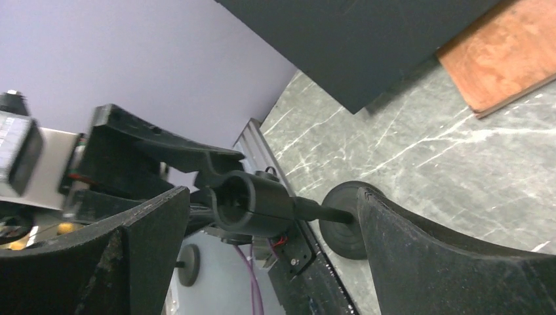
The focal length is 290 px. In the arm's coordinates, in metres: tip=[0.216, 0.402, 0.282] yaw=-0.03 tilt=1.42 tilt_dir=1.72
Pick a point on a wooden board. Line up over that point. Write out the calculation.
Wooden board: at (497, 58)
Going straight down, the gripper lands at: (466, 245)
Offset right in the picture ≈ 0.088 m
Offset up in the picture ≈ 0.191 m
Picture right, in the arm's axes = (cos(yaw), sin(yaw)) = (cos(-0.03), sin(-0.03)) = (1.000, -0.030)
Picture up, in the arm's axes = (-sin(yaw), cos(yaw)) = (0.030, 1.000)
Move = offset right × picture right + offset up × picture up = 0.088 × (1.000, -0.030) + 0.191 × (0.030, 1.000) = (0.094, 0.188) m
New position = tip + move = (0.216, 0.402) + (0.094, 0.188) = (0.310, 0.590) m
Length of the move = √(0.094² + 0.188²) = 0.210 m
Lined up to begin with (within 0.02 m)? 0.210 ≥ 0.02, so no
